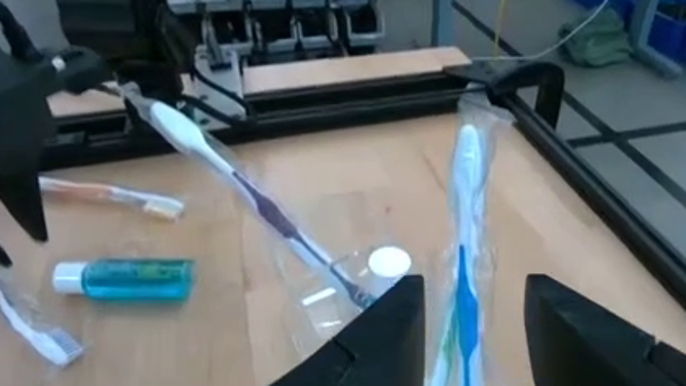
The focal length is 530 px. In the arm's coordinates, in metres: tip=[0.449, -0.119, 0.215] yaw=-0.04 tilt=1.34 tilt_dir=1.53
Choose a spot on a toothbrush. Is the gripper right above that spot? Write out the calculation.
Toothbrush: pixel (168, 121)
Going straight down, the gripper lands: below the image
Error right in the image ~ -0.149 m
Error up in the image ~ 0.183 m
Image right, in the arm's axes = (cos(yaw), sin(yaw)) = (cos(-0.04), sin(-0.04)) = (0.999, -0.040)
Image up, in the arm's axes = (-sin(yaw), cos(yaw)) = (0.040, 0.999)
Move = error right * image right + error up * image up = -0.149 * (0.999, -0.040) + 0.183 * (0.040, 0.999) = (-0.142, 0.189) m
Target = tip + move = (0.449, -0.119) + (-0.142, 0.189) = (0.307, 0.070) m
Length of the move = sqrt((-0.142)**2 + 0.189**2) = 0.236 m
Lined up (within 0.02 m)? 0.236 >= 0.02, so no
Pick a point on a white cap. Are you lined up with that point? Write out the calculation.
White cap: pixel (67, 276)
Going straight down, the gripper lands: below the image
Error right in the image ~ -0.257 m
Error up in the image ~ 0.194 m
Image right, in the arm's axes = (cos(yaw), sin(yaw)) = (cos(-0.04), sin(-0.04)) = (0.999, -0.040)
Image up, in the arm's axes = (-sin(yaw), cos(yaw)) = (0.040, 0.999)
Move = error right * image right + error up * image up = -0.257 * (0.999, -0.040) + 0.194 * (0.040, 0.999) = (-0.249, 0.204) m
Target = tip + move = (0.449, -0.119) + (-0.249, 0.204) = (0.200, 0.085) m
Length of the move = sqrt((-0.249)**2 + 0.204**2) = 0.322 m
Lined up (within 0.02 m)? 0.322 >= 0.02, so no
